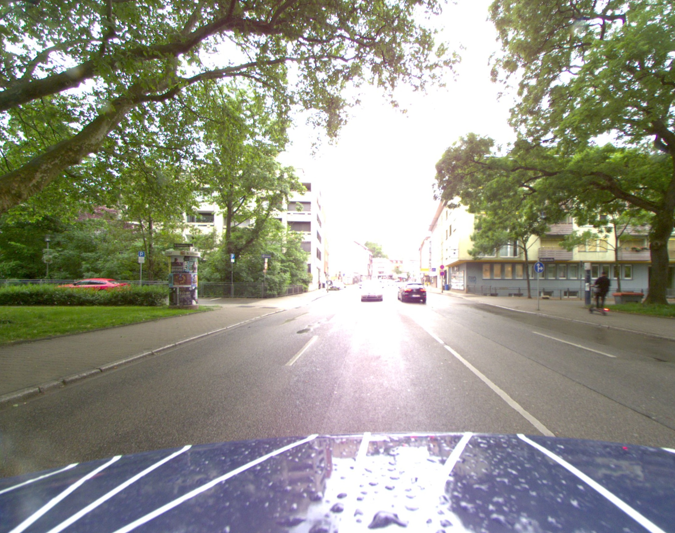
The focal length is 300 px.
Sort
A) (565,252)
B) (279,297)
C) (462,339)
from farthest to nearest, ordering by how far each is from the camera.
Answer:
(565,252)
(279,297)
(462,339)

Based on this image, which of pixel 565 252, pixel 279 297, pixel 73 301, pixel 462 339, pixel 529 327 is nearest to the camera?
pixel 462 339

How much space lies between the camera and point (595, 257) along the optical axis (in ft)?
102

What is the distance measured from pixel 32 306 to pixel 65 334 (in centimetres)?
1271

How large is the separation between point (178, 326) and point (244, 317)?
317cm

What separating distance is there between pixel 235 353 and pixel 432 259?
73.1m

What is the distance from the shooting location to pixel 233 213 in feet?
97.5

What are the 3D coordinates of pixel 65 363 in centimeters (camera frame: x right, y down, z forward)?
(-539, 197, 652)

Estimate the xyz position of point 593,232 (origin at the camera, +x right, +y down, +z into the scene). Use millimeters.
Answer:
(25689, -3411, 27580)

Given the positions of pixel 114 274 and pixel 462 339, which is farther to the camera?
pixel 114 274

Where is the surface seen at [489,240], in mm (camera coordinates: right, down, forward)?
(12030, -2055, 22556)

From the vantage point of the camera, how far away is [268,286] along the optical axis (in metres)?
24.7

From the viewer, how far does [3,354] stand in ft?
23.0

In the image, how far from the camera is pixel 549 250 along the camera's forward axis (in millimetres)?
30892

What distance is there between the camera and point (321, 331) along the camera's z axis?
1005 centimetres

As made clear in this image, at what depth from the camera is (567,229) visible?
30.8m

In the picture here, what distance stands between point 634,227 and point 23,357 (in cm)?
3800

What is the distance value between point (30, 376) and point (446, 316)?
40.7 ft

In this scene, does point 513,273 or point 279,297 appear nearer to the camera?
point 279,297

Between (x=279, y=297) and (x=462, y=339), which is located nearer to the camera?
(x=462, y=339)

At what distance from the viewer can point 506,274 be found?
3300 centimetres

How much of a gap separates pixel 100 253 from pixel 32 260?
19.9 ft

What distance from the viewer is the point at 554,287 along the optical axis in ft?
106
